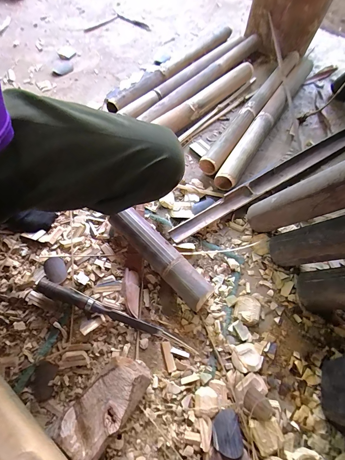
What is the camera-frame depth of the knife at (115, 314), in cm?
47.7
